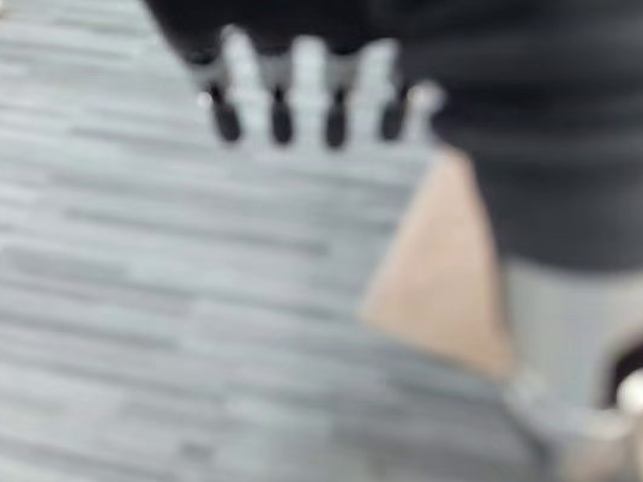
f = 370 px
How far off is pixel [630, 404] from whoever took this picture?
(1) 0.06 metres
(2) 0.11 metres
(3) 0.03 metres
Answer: (2) 0.11 metres
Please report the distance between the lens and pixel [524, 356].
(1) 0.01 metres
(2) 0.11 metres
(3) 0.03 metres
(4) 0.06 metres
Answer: (2) 0.11 metres
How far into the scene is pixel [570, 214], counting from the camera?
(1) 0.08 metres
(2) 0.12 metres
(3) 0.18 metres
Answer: (1) 0.08 metres
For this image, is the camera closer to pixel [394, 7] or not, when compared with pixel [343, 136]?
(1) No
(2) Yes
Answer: (2) Yes
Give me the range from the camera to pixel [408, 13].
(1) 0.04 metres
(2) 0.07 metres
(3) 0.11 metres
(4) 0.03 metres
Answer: (2) 0.07 metres
